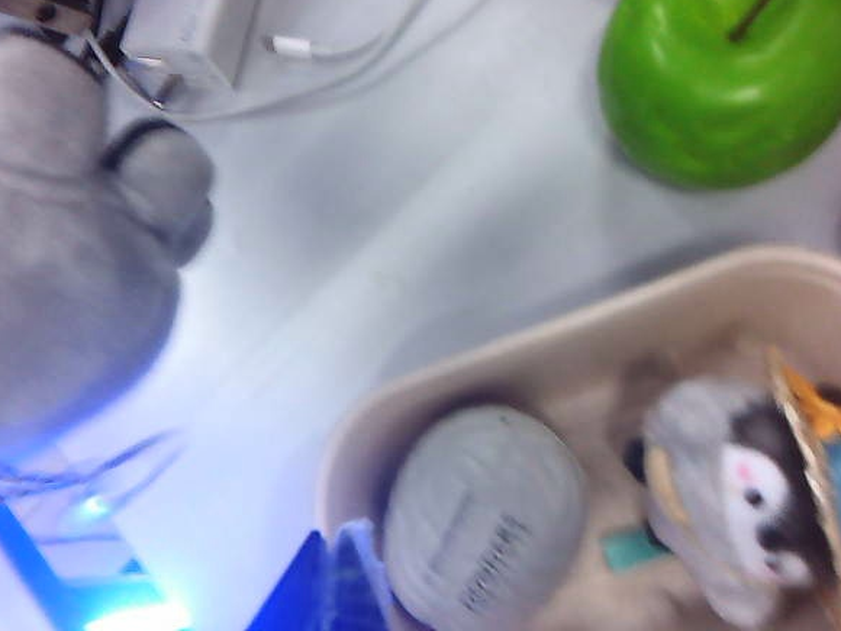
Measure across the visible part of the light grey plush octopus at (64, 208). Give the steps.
Real span ≈ 5.6 cm
Opposite edges: (64, 52), (65, 426)
Span in the image = sqrt((65 - 64)^2 + (426 - 52)^2) = 374 px
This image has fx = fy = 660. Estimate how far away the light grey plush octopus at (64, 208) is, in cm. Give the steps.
Distance from the camera = focal length * real span / span in the image = 660 * 5.6 / 374 = 9.9 cm
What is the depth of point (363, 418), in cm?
21.0
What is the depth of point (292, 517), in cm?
25.2
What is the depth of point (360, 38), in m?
0.301
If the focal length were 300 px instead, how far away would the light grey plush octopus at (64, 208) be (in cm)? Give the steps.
Distance from the camera = focal length * real span / span in the image = 300 * 5.6 / 374 = 4.5 cm
